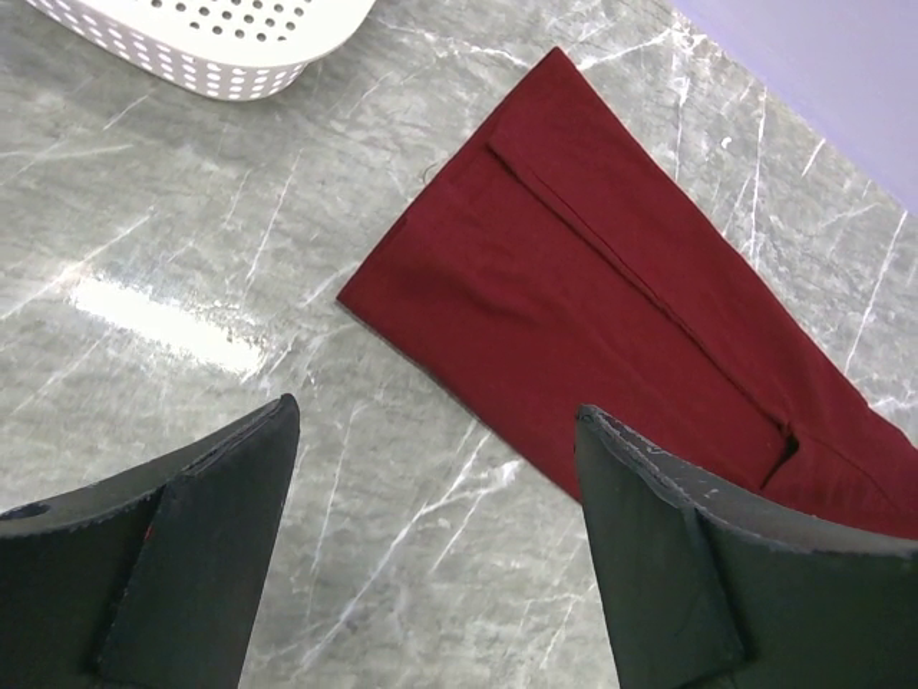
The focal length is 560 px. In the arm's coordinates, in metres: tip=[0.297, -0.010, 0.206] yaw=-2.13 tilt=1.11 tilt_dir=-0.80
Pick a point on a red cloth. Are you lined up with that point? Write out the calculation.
Red cloth: pixel (552, 279)
Going straight down, the gripper lands at: (299, 431)
Gap right in the image ≈ 0.170 m
Gap up in the image ≈ 0.112 m
Image right, in the arm's axes = (cos(yaw), sin(yaw)) = (cos(-2.13), sin(-2.13)) = (-0.531, -0.848)
Image up, in the arm's axes = (-sin(yaw), cos(yaw)) = (0.848, -0.531)
Move = gap right × image right + gap up × image up = 0.170 × (-0.531, -0.848) + 0.112 × (0.848, -0.531) = (0.005, -0.204) m
Target = tip + move = (0.297, -0.010) + (0.005, -0.204) = (0.302, -0.214) m
Length of the move = √(0.005² + (-0.204)²) = 0.204 m
Lined up (within 0.02 m)? 0.204 ≥ 0.02, so no
